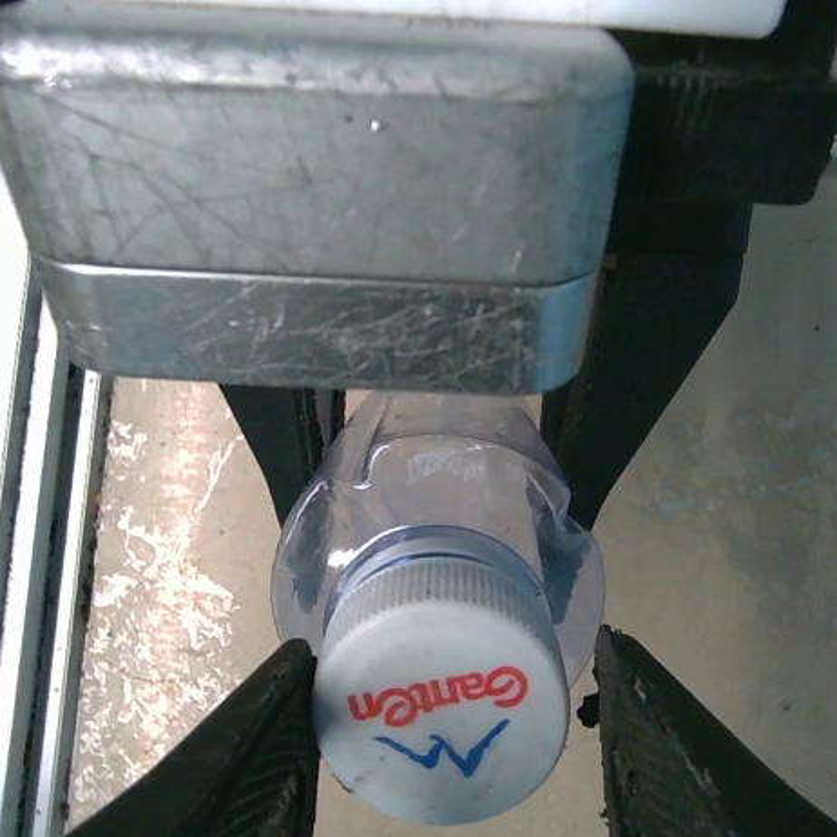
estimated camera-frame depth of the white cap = 0.084 m
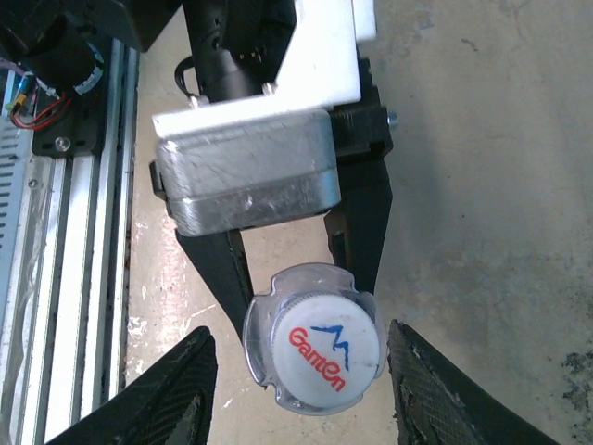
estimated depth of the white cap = 0.105 m
